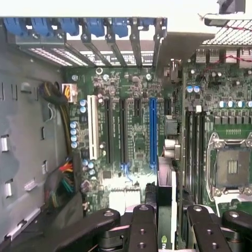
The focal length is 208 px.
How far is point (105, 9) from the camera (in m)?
0.131
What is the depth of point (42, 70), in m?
0.227
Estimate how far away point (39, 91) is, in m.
0.220
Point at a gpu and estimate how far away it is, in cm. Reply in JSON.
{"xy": [165, 195], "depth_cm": 12.4}
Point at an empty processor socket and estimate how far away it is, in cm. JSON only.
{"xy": [232, 165], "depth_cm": 30.2}
